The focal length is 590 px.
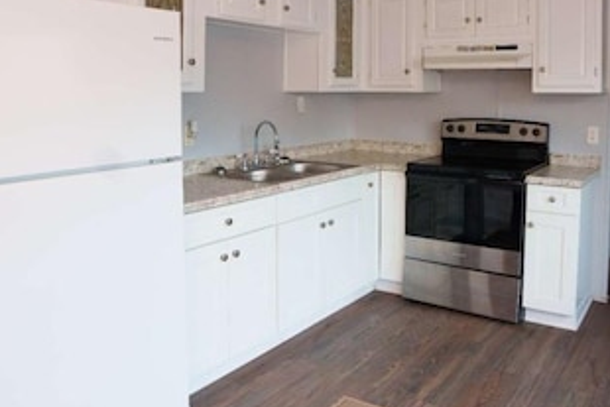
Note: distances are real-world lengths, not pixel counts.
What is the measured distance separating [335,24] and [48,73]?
7.66 ft

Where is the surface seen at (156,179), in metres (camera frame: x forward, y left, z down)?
(2.27, 0.54, -0.10)

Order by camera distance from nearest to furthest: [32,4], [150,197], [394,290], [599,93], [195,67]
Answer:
[32,4], [150,197], [195,67], [599,93], [394,290]

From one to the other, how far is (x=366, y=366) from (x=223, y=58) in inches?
75.2

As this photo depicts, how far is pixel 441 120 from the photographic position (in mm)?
4191

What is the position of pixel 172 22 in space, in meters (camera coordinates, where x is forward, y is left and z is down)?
(2.23, 0.50, -0.69)

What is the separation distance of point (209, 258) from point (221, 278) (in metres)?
0.14

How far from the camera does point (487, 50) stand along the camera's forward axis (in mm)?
3607

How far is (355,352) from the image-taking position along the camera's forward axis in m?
3.27

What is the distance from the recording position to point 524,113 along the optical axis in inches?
152

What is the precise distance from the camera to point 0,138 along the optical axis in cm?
182

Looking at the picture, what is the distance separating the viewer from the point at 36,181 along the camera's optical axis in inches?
75.6

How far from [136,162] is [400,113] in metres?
2.63

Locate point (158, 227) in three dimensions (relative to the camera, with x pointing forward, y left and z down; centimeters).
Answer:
(231, 53, 7)

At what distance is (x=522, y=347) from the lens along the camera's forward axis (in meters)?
3.28

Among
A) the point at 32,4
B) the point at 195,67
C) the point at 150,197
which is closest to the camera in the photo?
the point at 32,4

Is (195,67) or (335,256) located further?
(335,256)

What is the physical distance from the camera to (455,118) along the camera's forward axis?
4094mm

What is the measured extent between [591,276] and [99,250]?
10.1ft

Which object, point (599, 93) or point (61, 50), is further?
point (599, 93)

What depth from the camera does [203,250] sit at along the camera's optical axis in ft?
9.06

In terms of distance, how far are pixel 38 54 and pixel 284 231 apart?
164 centimetres

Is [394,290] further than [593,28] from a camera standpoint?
Yes
